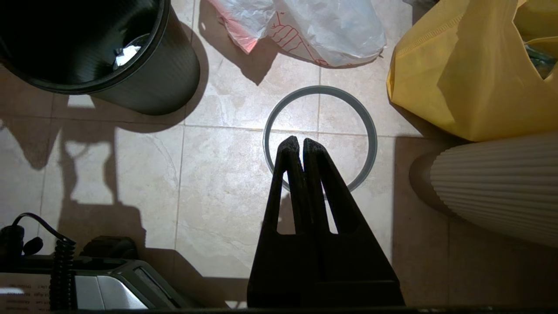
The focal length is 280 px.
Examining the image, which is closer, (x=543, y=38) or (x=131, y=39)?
(x=543, y=38)

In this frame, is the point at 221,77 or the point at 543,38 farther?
the point at 221,77

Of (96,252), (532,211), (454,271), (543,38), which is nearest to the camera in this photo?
(532,211)

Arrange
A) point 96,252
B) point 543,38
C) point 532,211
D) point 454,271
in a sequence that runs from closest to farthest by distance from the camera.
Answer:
point 532,211, point 543,38, point 96,252, point 454,271

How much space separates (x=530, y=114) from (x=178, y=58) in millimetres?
530

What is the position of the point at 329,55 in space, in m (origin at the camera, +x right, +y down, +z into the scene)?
(0.108, -0.211, 0.583)

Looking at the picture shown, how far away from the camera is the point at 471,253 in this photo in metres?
0.615

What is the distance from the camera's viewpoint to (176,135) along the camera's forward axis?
0.632 meters

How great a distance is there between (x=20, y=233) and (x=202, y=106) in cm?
38.4

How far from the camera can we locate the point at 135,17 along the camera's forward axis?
1.882 ft

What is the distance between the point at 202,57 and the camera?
642 millimetres

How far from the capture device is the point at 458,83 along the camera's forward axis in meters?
0.478

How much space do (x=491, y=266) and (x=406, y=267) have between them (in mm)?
196

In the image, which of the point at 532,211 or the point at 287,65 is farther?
the point at 287,65

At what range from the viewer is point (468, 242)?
0.616 m

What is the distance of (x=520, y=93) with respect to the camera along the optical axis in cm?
34.3

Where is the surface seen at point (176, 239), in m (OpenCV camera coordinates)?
(-0.224, 0.182, 0.614)

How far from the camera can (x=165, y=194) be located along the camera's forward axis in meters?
0.622

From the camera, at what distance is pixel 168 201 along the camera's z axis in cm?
62.0

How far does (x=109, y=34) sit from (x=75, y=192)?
0.353 meters

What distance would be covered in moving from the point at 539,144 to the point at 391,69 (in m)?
0.339

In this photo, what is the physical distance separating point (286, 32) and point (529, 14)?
383 mm

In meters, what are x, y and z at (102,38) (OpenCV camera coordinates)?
(-0.358, -0.240, 0.566)
